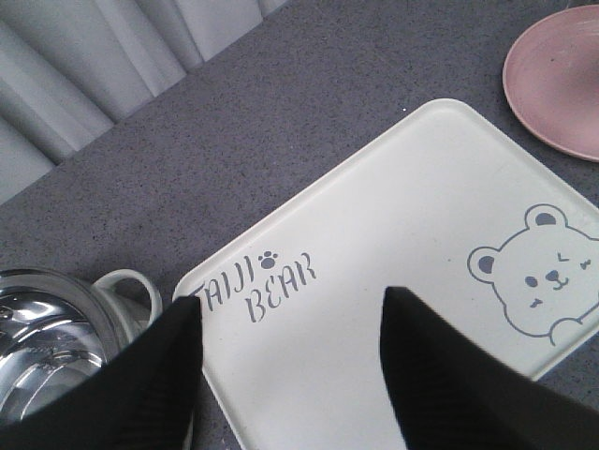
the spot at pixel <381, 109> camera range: 21.4 in
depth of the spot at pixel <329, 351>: 16.9 in
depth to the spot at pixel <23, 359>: 17.5 in
